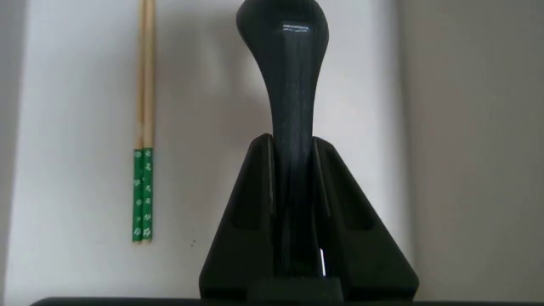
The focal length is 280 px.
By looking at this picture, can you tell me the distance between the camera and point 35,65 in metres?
0.22

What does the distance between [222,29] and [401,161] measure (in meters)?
0.19

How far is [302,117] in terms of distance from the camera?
0.13m

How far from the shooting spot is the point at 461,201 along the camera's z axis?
0.583ft

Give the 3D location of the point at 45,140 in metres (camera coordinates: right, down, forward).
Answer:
(-0.177, -0.009, 0.216)

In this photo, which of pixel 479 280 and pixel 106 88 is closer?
pixel 479 280

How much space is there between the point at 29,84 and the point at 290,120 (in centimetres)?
22.3

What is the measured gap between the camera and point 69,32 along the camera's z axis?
224 mm

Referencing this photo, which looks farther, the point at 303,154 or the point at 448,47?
the point at 448,47

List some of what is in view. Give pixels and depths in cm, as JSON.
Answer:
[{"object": "black utensil", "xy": [284, 51], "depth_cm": 13.2}]

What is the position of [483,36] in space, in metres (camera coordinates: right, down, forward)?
(0.121, -0.066, 0.158)

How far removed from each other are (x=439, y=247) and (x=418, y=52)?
0.15 m

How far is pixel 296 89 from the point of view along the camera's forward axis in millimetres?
130

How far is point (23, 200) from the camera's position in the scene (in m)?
0.21

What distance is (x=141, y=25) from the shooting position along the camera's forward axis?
0.760ft

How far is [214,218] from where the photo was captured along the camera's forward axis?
0.23 m

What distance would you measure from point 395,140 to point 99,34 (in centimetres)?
26.5
